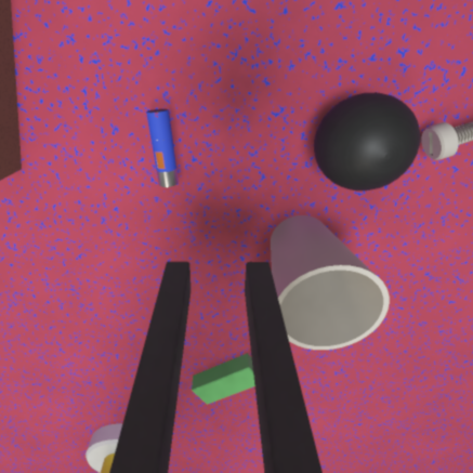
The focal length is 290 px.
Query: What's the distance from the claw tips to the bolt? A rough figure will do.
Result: 167 mm in a straight line.
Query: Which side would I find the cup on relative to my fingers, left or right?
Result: Hmm, right.
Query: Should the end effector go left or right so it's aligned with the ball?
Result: For the ball, it's right.
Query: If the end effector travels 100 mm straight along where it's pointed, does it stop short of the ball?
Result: no
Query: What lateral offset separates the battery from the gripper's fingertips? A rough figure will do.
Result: I'd say 36 mm to the left.
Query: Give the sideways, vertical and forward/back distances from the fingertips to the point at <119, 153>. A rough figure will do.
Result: 69 mm to the left, 32 mm up and 95 mm forward from the fingertips.
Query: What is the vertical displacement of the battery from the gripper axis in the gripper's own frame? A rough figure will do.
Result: You need 40 mm up.
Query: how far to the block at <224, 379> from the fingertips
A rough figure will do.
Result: Approximately 209 mm.
